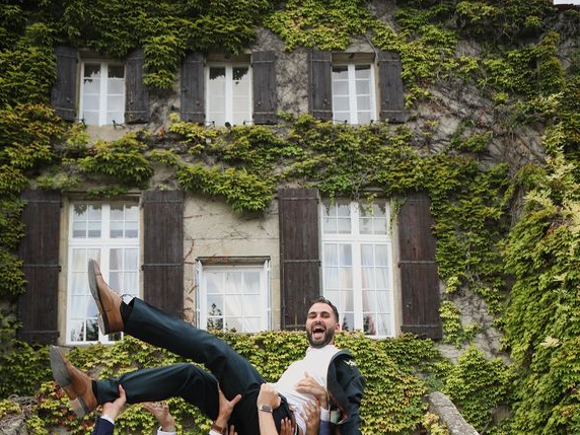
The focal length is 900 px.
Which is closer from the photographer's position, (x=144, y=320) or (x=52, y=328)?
(x=144, y=320)

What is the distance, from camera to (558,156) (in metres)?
12.7

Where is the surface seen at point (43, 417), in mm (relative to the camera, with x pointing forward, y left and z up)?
(11496, 3140, -2540)

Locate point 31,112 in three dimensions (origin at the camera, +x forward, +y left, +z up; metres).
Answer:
(12.75, 3.64, 1.49)

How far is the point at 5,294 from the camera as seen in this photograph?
39.6 feet

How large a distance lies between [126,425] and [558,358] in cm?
546

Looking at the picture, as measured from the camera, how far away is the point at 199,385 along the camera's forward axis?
617cm

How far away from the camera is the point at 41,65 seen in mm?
12935

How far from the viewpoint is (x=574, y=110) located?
13.3 meters

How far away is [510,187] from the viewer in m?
12.9

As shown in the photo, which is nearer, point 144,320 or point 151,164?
point 144,320

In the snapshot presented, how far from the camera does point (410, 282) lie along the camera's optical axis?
12622 millimetres

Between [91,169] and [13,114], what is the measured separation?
1345 millimetres

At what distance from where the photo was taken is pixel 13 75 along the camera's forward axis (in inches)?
505

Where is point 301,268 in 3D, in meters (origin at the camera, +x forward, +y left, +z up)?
(12.49, -0.16, -0.70)

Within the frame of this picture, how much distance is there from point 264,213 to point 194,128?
1605mm

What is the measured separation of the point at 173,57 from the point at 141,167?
179 cm

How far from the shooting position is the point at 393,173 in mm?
13023

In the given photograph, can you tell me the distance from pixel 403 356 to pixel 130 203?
4.41 m

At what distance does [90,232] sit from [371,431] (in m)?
4.77

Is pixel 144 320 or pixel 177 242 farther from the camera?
pixel 177 242
